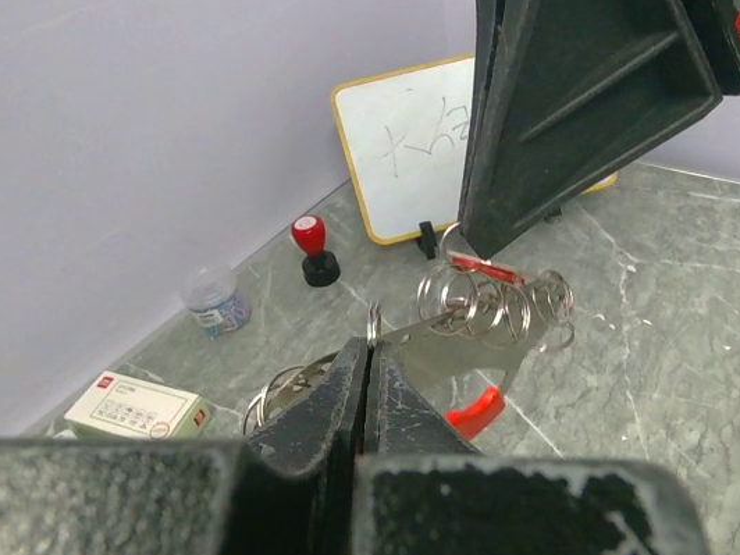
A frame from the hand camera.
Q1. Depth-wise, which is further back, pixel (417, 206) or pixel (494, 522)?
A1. Between pixel (417, 206) and pixel (494, 522), the object deeper in the scene is pixel (417, 206).

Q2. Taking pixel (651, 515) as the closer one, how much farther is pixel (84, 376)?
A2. The depth of pixel (84, 376) minus the depth of pixel (651, 515) comes out to 558 mm.

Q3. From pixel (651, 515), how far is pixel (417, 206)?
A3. A string stretched from pixel (651, 515) to pixel (417, 206) would measure 597 mm.

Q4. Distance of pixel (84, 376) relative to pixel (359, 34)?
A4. The direct distance between pixel (359, 34) and pixel (84, 376) works out to 533 mm.

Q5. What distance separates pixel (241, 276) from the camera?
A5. Relative to the camera, pixel (241, 276) sits at a depth of 659 mm.

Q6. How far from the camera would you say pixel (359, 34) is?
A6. Pixel (359, 34) has a depth from the camera of 724 mm.

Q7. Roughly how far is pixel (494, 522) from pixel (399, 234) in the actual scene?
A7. Pixel (494, 522) and pixel (399, 234) sit about 583 mm from each other.

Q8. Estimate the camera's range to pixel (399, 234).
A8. In camera coordinates, pixel (399, 234) has a depth of 611 mm.

